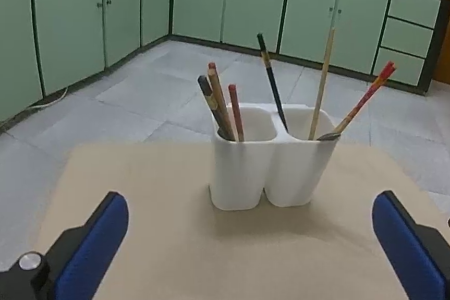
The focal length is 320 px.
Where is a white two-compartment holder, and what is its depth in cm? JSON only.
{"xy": [279, 163], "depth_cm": 36.9}
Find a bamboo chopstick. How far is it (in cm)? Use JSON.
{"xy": [314, 120], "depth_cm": 40.8}
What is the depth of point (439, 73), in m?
2.558
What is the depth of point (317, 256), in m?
0.346
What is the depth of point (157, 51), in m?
2.353
